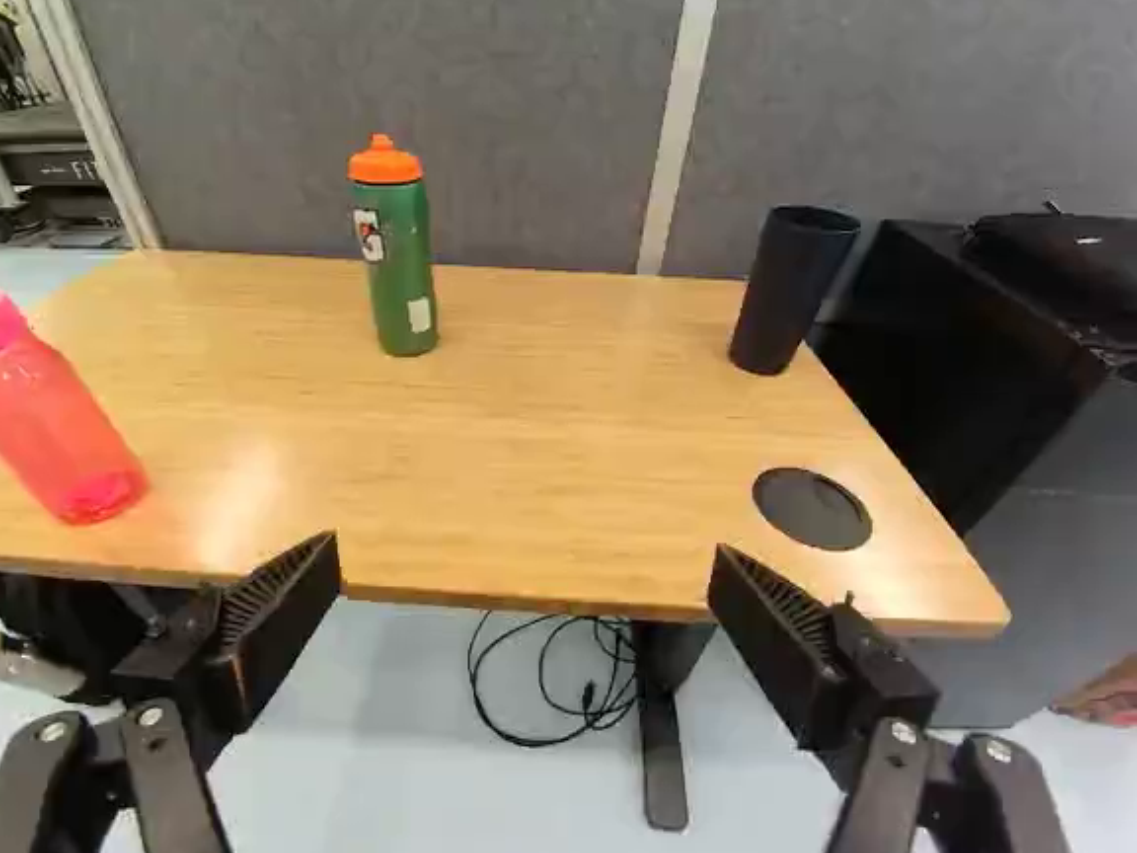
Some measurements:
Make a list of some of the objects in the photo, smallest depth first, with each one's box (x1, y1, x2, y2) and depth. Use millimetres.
1. green sports bottle: [349, 134, 438, 355]; 461 mm
2. black tumbler: [728, 205, 861, 375]; 472 mm
3. black cable: [466, 610, 638, 748]; 993 mm

